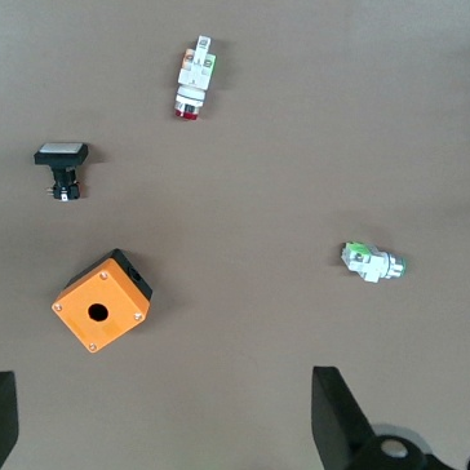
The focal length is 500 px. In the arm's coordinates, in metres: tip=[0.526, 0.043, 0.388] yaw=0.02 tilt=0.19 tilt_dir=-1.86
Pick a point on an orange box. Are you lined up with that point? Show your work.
Orange box: at (105, 301)
Going straight down, the gripper lands at: (210, 150)
Gap right in the image: about -0.111 m
Gap up in the image: about -0.149 m
Image right, in the arm's axes = (cos(yaw), sin(yaw)) = (cos(0.02), sin(0.02)) = (1.000, 0.020)
Image up, in the arm's axes = (-sin(yaw), cos(yaw)) = (-0.020, 1.000)
Move = gap right * image right + gap up * image up = -0.111 * (1.000, 0.020) + (-0.149) * (-0.020, 1.000) = (-0.108, -0.151) m
New position = tip + move = (0.526, 0.043) + (-0.108, -0.151) = (0.418, -0.108) m
Length of the move = sqrt((-0.108)^2 + (-0.151)^2) = 0.186 m
Lined up (within 0.02 m)? 0.186 >= 0.02, so no
